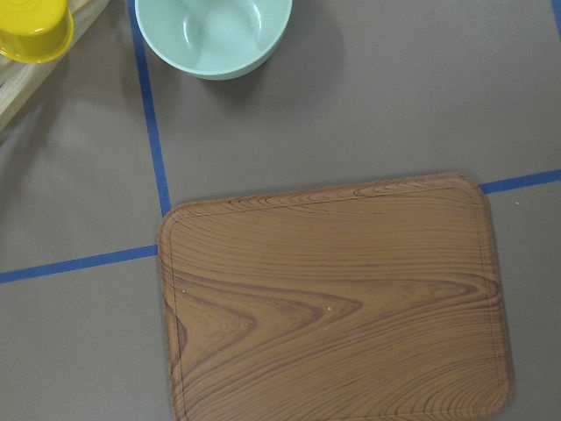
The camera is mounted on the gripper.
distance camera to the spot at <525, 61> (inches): 14.9
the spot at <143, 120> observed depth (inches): 15.8
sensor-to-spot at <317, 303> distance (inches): 14.5
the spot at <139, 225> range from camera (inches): 15.5
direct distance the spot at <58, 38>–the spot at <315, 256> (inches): 11.4
